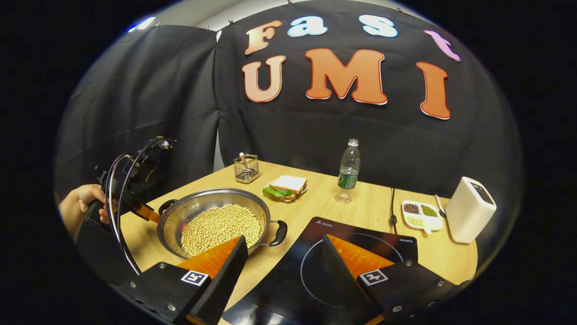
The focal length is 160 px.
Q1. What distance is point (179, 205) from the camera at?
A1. 33.1 cm.

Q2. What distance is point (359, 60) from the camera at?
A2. 42.8 cm.

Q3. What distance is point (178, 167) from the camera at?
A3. 76.4 cm.

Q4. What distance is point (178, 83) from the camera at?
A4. 60.9 cm.

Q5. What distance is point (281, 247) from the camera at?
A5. 31.2 cm.

